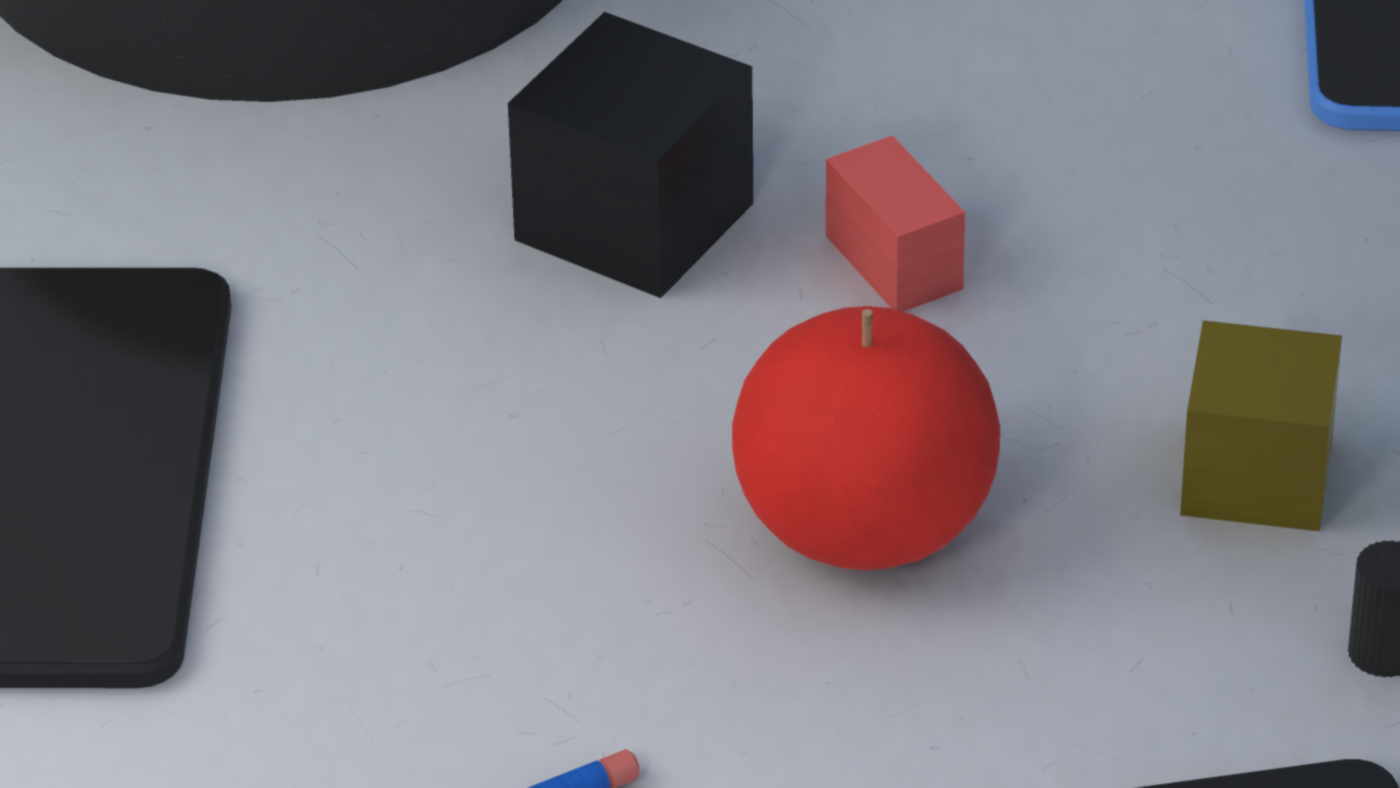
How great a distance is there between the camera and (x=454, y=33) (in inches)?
55.61

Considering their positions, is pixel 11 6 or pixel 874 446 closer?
pixel 874 446

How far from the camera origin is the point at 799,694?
4.029ft

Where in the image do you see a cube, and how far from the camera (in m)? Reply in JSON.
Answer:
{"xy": [632, 153], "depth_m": 1.315}

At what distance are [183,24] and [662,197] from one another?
6.29 inches

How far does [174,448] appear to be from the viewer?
128.7 cm

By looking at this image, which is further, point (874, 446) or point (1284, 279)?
point (1284, 279)

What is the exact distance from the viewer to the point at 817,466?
122.2 centimetres

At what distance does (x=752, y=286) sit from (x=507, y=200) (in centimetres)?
7.7

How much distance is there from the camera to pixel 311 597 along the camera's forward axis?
125.7 centimetres

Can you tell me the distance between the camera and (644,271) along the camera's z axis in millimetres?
1339

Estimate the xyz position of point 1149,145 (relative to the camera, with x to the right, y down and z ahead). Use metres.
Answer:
(0.124, -0.069, 1.389)

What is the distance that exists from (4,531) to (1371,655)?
1.122 ft

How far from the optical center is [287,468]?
1.293 m

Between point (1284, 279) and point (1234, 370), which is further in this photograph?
point (1284, 279)

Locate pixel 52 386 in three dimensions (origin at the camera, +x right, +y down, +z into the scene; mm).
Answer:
(-168, -2, 1306)

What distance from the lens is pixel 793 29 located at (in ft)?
4.694

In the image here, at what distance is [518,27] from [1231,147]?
206mm
